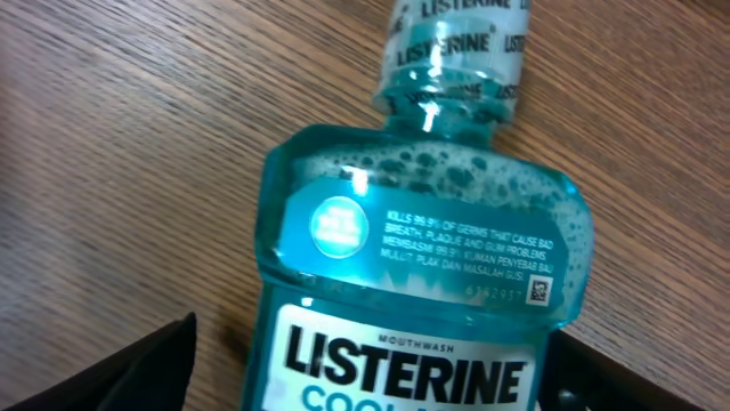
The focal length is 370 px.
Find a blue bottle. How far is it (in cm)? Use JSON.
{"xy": [424, 233], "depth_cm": 7.0}
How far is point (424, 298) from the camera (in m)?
0.071
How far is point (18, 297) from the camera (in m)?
0.103
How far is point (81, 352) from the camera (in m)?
0.105
